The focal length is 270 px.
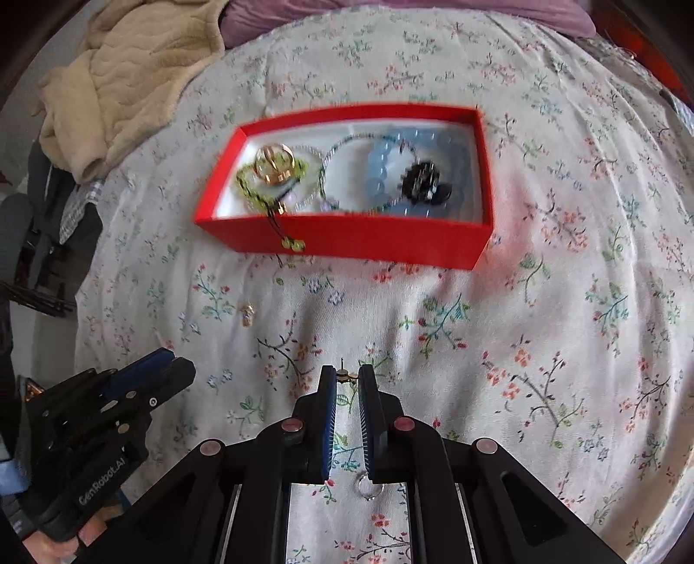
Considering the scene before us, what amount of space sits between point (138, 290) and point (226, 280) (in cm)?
14.0

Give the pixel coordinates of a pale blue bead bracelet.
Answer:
(381,173)

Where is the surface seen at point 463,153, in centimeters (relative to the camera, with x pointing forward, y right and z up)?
(13.1, 6.8, 9.0)

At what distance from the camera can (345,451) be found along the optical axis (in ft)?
0.488

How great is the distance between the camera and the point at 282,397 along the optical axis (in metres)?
0.167

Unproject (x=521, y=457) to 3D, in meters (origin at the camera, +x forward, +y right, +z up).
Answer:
(0.115, 0.102, -0.090)

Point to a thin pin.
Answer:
(345, 375)

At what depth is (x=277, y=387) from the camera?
16.9cm

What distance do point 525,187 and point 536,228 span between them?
0.118ft

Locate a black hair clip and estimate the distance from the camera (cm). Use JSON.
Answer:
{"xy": [423, 184], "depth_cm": 12.4}

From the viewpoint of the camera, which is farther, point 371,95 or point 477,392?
point 371,95

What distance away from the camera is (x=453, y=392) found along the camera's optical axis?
0.453ft

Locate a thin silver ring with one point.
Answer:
[368,488]

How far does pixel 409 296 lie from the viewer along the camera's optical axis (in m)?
0.160

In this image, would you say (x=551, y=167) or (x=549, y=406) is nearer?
(x=549, y=406)

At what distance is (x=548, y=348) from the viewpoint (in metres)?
0.125

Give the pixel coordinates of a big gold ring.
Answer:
(273, 167)

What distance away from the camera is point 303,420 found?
8.0 centimetres

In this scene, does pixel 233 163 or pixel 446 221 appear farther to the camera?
pixel 233 163

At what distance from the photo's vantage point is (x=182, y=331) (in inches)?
7.63

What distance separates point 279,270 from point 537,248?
0.588 feet

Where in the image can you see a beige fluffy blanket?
(112,86)

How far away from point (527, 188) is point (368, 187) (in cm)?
12.2
